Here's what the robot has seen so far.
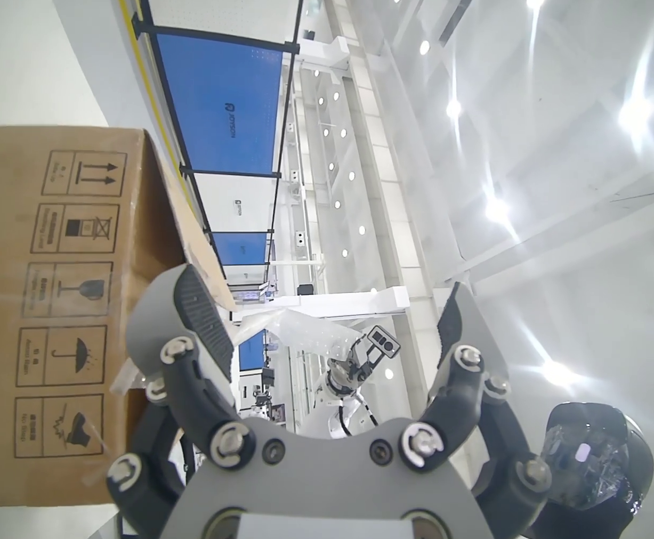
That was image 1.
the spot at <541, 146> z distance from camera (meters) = 3.48
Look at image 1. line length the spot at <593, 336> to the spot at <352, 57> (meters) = 7.63
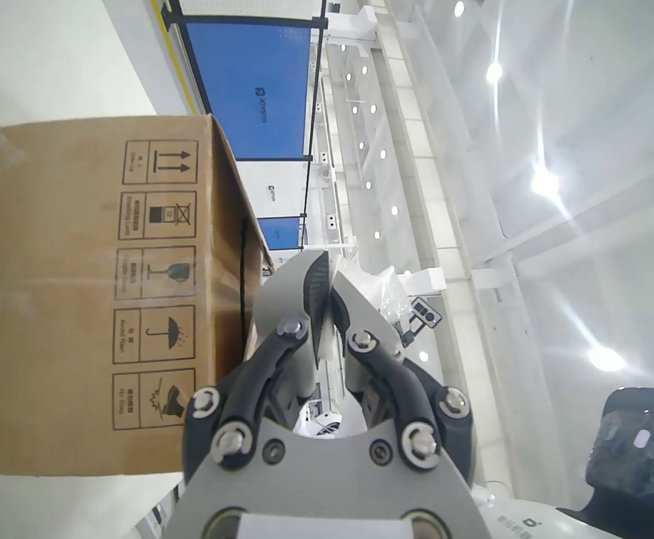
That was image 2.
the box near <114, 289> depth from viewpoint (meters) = 0.15
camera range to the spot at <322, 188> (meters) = 7.10
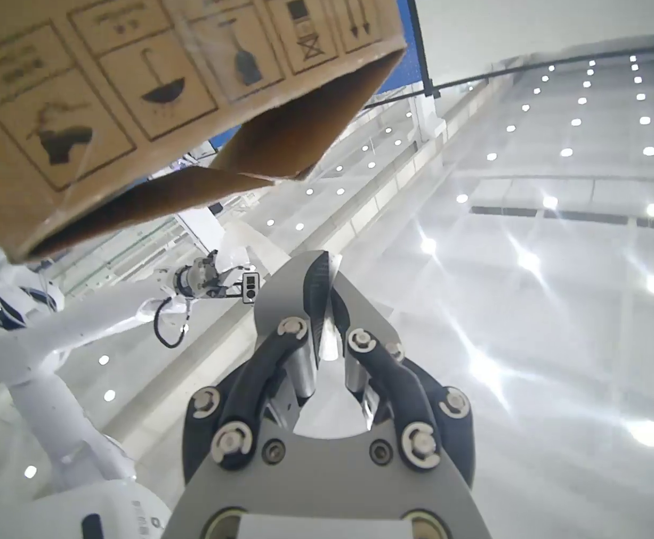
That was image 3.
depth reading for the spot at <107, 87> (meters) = 0.09
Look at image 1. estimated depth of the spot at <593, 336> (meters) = 3.06
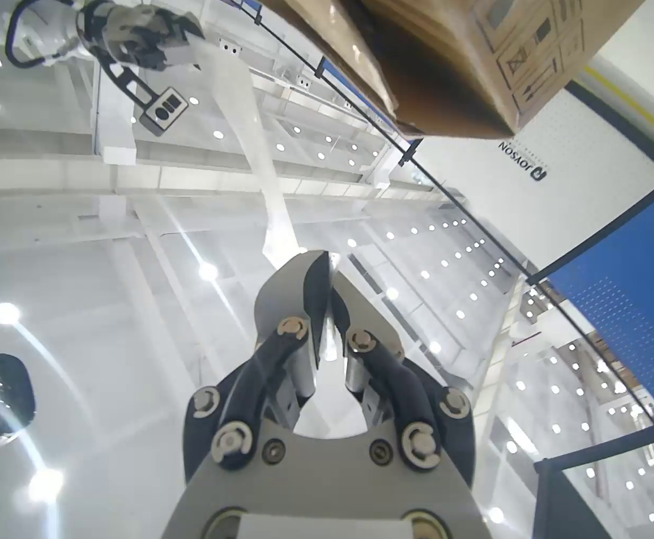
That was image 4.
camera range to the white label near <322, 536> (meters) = 0.04
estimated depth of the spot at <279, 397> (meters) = 0.08
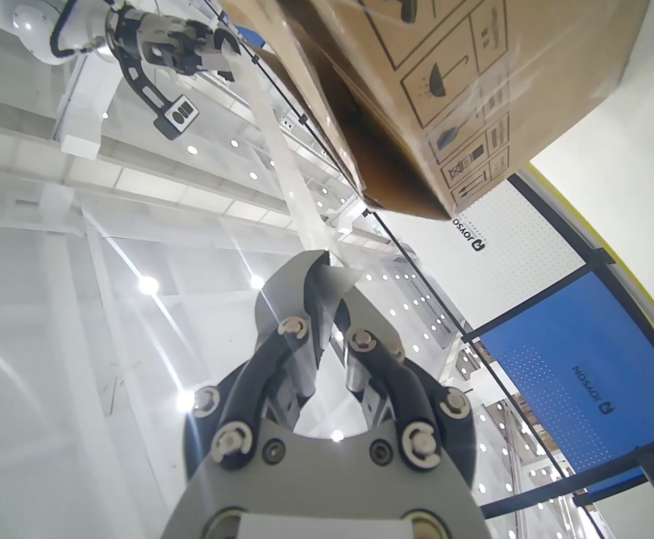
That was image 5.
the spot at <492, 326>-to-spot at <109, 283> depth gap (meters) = 1.81
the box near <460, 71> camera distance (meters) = 0.11
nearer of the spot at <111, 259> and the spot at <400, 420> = spot at <400, 420>
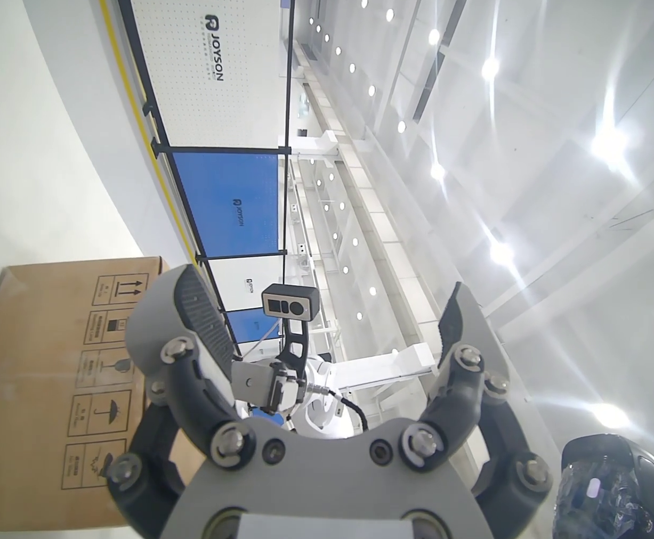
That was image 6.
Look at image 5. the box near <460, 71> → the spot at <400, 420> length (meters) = 0.14
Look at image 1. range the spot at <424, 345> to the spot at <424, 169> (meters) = 3.73
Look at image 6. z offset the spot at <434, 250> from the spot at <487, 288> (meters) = 0.91
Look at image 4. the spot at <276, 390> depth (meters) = 0.08
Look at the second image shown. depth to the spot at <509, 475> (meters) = 4.37
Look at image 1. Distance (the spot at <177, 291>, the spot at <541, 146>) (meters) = 4.95
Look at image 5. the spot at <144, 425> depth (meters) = 3.36
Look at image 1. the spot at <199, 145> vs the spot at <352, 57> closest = spot at <199, 145>
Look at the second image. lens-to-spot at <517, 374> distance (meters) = 4.35
